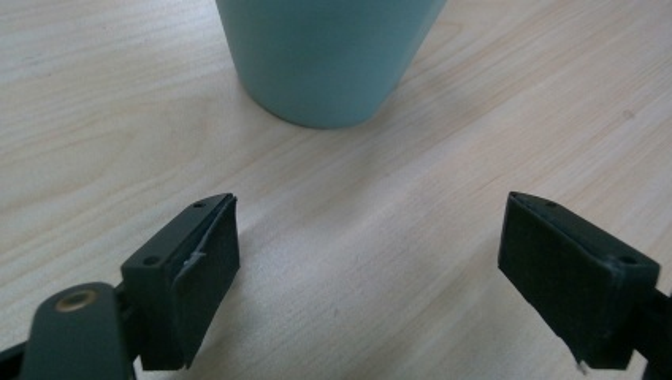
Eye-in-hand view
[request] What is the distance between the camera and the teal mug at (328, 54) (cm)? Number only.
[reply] 10.1
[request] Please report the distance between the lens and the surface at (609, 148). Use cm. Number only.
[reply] 16.2
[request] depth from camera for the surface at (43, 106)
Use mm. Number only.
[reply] 123
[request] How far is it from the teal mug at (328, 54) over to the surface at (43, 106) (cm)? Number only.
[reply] 10.6
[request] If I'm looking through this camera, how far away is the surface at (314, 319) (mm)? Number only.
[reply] 108
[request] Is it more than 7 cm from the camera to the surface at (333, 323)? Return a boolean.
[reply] True
